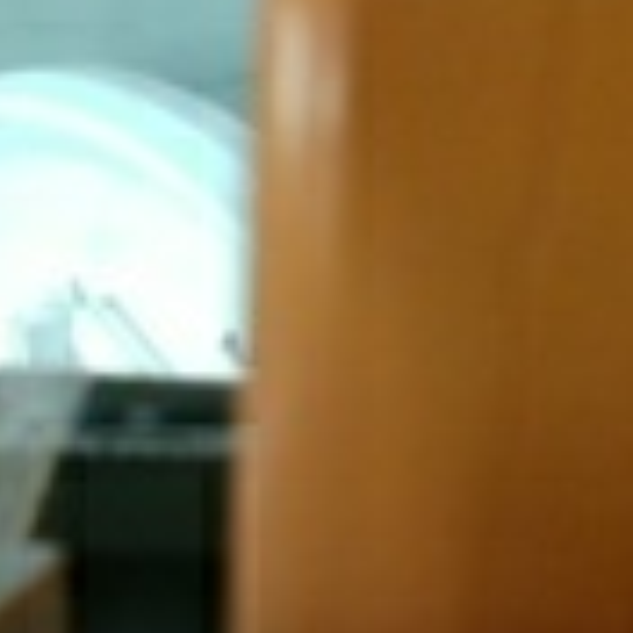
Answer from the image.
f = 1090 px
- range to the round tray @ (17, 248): 261 millimeters.
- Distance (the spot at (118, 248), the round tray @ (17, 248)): 42 millimeters.
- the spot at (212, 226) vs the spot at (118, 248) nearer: The spot at (212, 226).
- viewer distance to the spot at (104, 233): 234 millimeters.
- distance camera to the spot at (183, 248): 212 millimeters.
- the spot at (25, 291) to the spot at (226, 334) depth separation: 49 millimeters.
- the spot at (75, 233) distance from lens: 243 millimeters.
